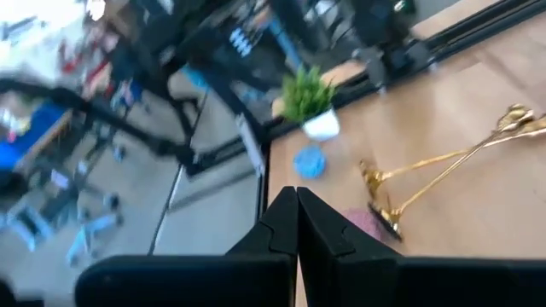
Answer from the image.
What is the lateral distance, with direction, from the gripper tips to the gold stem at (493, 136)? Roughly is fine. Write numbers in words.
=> Right: thirty centimetres.
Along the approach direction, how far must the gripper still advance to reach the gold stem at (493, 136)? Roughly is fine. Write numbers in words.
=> Twenty-seven centimetres.
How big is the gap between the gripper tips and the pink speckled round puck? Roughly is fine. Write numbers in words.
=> Thirty-two centimetres.
